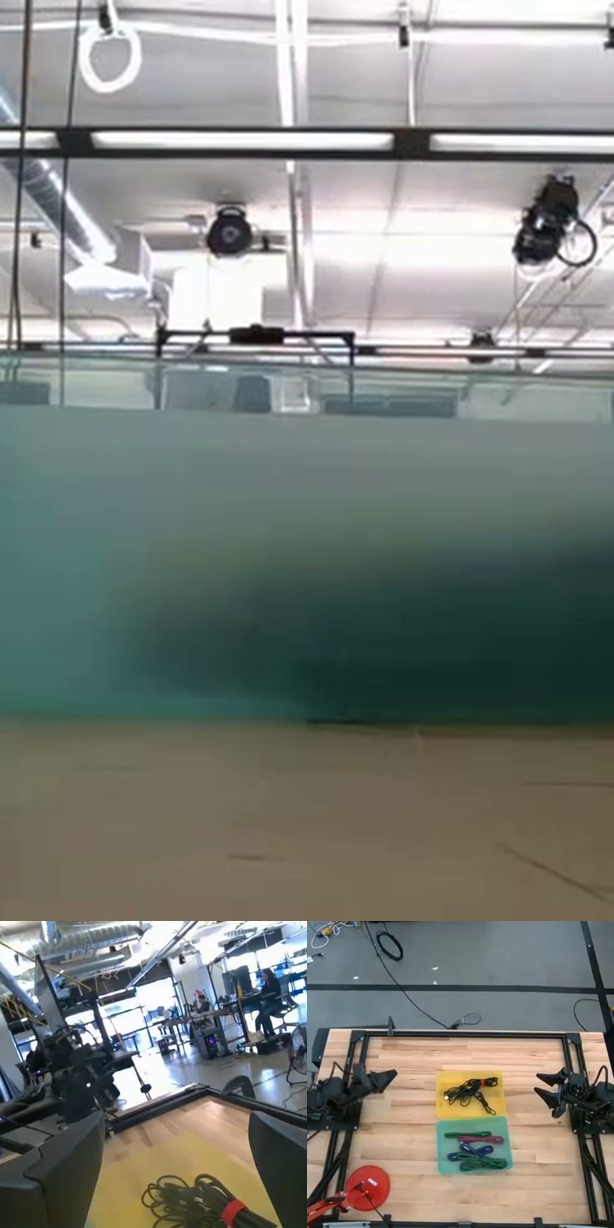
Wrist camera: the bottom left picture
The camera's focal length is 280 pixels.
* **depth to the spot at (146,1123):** 0.78 meters
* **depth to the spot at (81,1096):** 0.71 meters
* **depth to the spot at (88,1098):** 0.73 meters
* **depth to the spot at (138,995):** 5.33 meters
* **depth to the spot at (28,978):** 4.73 meters
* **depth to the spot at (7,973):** 4.04 meters
